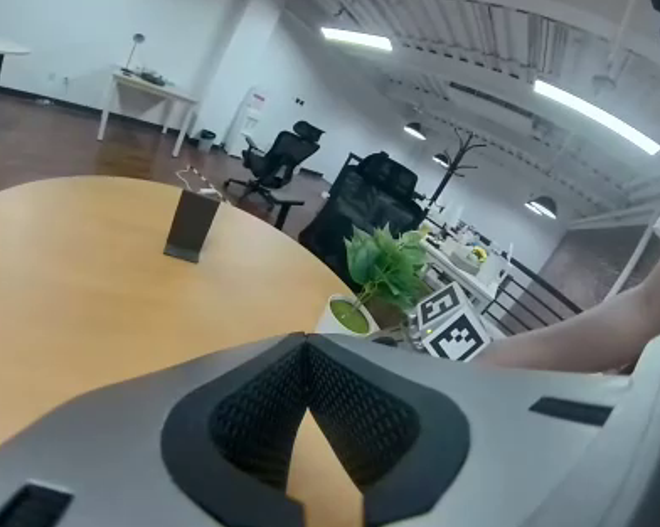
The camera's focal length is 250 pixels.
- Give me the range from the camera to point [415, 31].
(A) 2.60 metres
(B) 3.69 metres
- (A)
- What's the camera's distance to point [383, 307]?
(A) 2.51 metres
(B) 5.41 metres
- (A)
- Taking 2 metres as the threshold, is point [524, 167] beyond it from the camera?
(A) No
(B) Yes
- (B)
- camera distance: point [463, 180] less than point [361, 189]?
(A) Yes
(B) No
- (B)
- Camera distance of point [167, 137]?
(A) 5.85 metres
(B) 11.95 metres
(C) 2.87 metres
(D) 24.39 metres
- (C)
